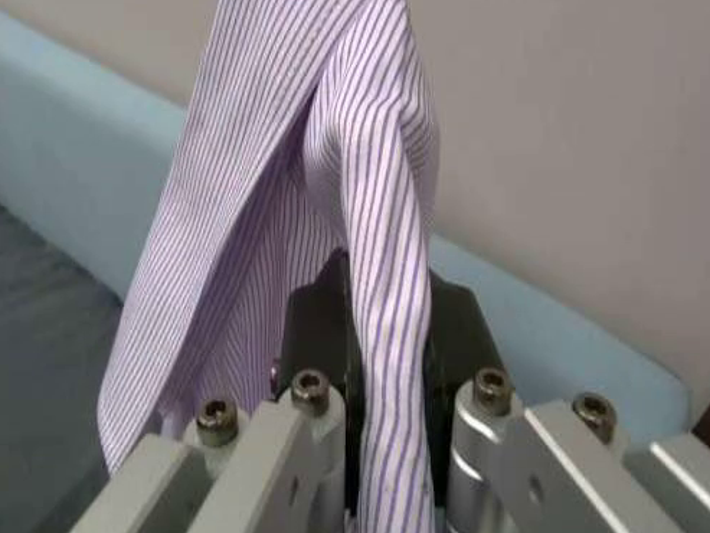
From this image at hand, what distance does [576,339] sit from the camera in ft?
2.23

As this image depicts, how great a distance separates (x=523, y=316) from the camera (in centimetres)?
69.2

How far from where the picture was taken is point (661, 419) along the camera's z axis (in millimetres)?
618

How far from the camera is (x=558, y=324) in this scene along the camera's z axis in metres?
0.69
